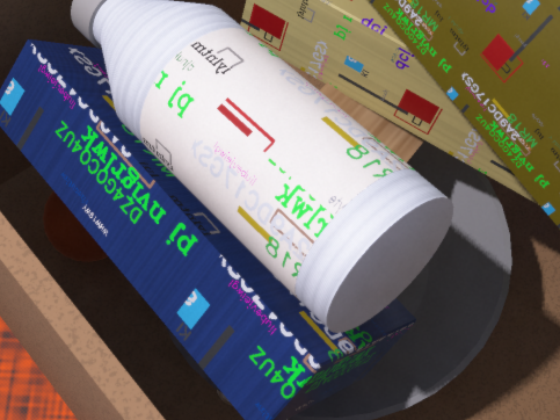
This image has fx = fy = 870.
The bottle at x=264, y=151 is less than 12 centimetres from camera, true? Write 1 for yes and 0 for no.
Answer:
0
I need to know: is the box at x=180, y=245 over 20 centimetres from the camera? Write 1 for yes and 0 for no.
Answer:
1
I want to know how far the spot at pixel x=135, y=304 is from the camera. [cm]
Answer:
43.5 centimetres.
